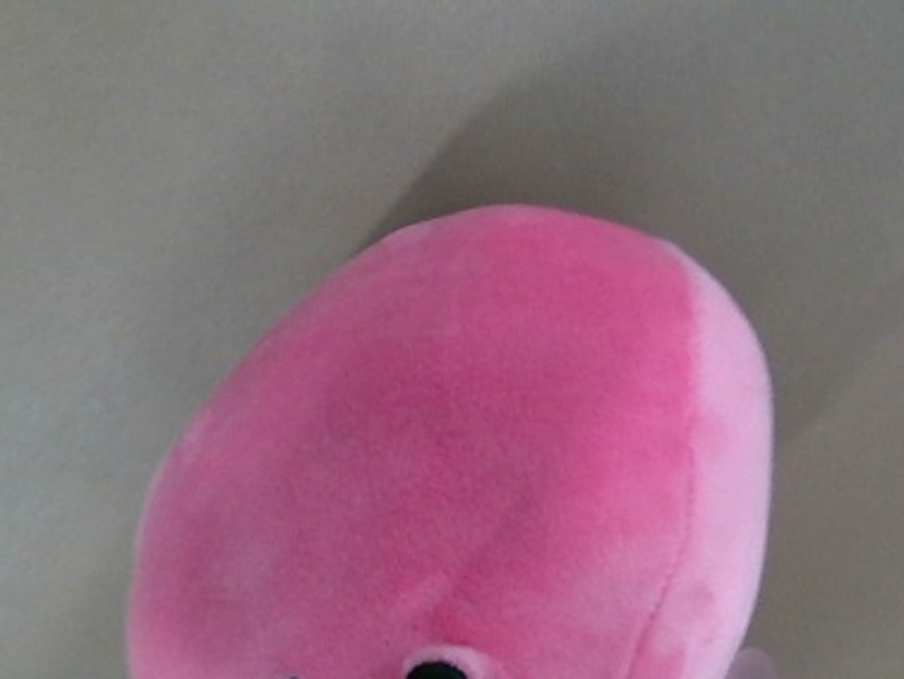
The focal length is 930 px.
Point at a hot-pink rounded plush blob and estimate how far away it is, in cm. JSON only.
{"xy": [490, 454], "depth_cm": 16.4}
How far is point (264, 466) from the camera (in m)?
0.170
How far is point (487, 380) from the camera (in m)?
0.167
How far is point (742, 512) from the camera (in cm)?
17.3
